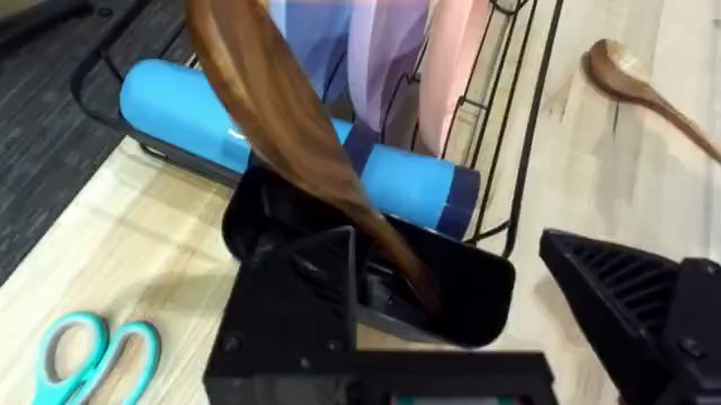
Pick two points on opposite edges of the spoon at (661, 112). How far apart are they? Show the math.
Actual span ≈ 18.3 cm
Endpoints: (591, 48), (713, 159)
Apparent span = √((713 − 591)² + (159 − 48)²) = 165 px
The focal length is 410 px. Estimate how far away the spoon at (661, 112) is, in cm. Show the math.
Distance from the camera = focal length × actual span ÷ apparent span = 410 × 18.3 ÷ 165 = 45.5 cm
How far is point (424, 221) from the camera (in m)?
0.27
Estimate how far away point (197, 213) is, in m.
0.34
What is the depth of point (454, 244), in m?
0.24
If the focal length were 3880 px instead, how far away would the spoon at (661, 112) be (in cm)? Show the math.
Distance from the camera = focal length × actual span ÷ apparent span = 3880 × 18.3 ÷ 165 = 430.3 cm
